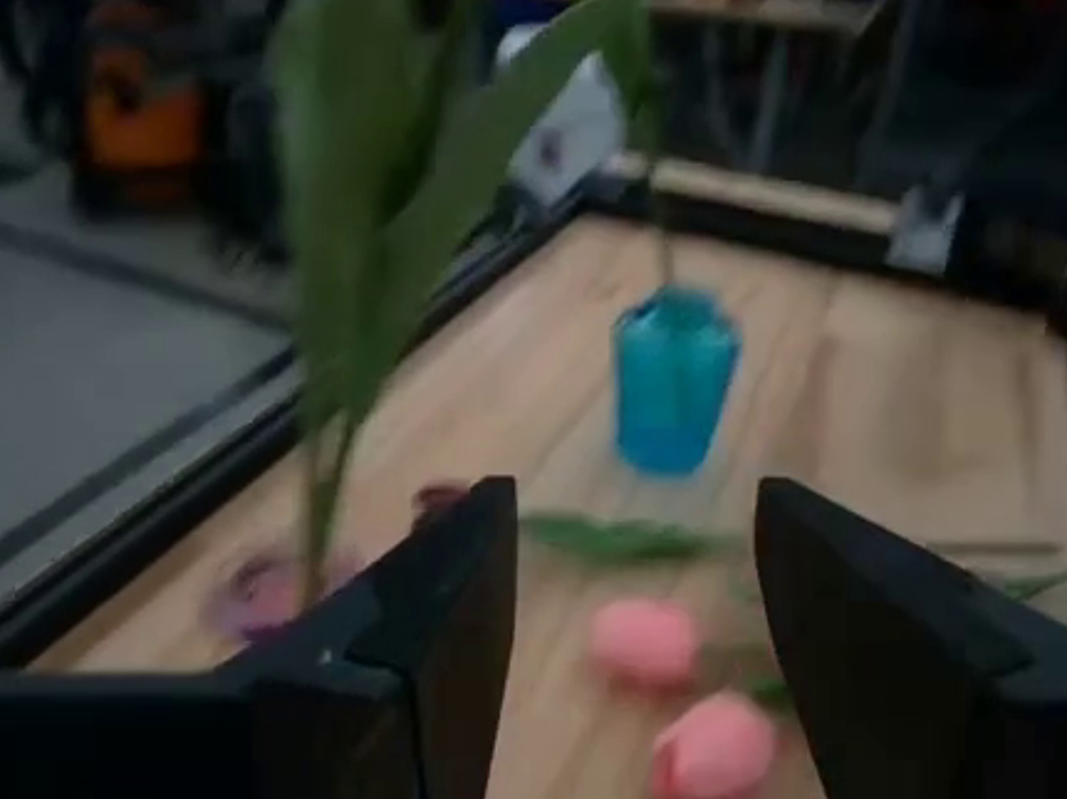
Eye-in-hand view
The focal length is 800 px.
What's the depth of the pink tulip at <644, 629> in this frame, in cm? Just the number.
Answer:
33.7
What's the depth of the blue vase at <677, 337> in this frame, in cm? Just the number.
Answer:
42.4
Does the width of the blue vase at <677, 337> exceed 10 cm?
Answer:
no
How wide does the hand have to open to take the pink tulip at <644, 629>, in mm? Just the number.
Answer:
44
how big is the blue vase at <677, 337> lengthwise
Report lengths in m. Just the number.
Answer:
0.104
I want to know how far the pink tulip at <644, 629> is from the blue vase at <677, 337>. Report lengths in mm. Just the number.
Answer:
156
